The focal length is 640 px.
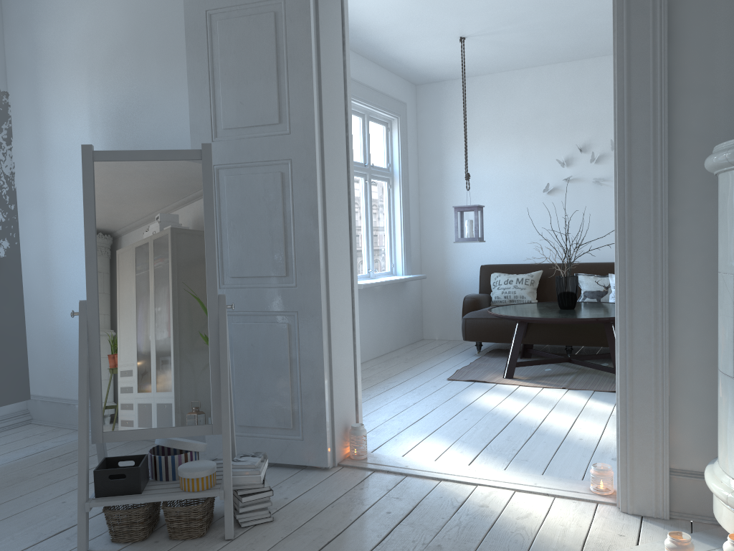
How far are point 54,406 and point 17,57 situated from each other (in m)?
2.20

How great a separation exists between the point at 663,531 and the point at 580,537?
1.02 feet

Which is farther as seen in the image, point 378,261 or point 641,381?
point 378,261

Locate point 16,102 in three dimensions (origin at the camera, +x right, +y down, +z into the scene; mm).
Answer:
(-2209, -1159, 4001)

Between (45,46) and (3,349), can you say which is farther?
(45,46)

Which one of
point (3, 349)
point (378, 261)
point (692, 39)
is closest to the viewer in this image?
point (692, 39)

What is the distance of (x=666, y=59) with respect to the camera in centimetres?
229

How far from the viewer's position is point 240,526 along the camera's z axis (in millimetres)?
2468

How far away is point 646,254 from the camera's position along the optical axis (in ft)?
7.78

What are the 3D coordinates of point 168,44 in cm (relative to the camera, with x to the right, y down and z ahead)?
(-106, -130, 341)

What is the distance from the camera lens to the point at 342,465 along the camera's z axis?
311 centimetres

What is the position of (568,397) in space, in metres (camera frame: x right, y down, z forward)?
(1.37, 0.74, 4.31)

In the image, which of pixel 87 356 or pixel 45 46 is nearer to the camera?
pixel 87 356

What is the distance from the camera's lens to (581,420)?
3.76m

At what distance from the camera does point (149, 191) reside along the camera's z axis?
2.47 m

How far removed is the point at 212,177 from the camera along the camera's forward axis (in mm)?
2498

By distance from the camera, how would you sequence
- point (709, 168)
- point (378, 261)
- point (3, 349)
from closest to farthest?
point (709, 168) → point (3, 349) → point (378, 261)

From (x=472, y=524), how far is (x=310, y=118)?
6.16 ft

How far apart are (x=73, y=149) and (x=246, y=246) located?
151 centimetres

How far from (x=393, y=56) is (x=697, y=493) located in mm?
4666

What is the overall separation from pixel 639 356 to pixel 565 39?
4.04 meters

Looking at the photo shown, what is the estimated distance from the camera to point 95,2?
11.9 ft

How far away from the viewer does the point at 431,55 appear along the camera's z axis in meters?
5.91
